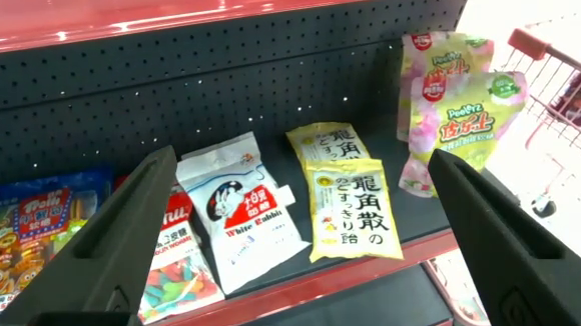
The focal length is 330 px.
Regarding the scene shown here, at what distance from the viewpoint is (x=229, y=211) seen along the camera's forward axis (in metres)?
0.480

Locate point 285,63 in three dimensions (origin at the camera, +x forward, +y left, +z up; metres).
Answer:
(0.560, 0.008, 0.167)

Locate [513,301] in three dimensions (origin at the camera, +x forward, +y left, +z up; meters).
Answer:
(0.083, -0.056, -0.035)

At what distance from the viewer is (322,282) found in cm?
46.6

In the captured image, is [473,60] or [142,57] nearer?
[142,57]

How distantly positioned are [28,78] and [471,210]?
0.544 m

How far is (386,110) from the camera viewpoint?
70.7 centimetres

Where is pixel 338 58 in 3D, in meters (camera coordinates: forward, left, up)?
(0.590, -0.084, 0.184)

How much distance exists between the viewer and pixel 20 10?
0.433 feet

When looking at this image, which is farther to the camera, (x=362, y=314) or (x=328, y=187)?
(x=362, y=314)

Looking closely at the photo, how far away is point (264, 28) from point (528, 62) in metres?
0.445

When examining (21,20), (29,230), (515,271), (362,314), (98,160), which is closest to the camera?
(515,271)

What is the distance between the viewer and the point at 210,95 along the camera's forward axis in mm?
549

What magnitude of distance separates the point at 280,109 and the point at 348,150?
0.145 m

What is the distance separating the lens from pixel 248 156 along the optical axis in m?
0.551

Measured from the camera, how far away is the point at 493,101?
482 mm

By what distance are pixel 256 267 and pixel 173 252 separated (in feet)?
0.380

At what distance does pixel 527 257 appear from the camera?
0.265ft

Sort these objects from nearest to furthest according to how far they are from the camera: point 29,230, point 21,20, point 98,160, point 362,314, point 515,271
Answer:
point 515,271, point 21,20, point 29,230, point 98,160, point 362,314

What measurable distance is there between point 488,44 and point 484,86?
164 mm

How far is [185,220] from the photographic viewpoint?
0.455 m

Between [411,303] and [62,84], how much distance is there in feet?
2.818

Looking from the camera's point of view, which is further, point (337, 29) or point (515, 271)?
point (337, 29)
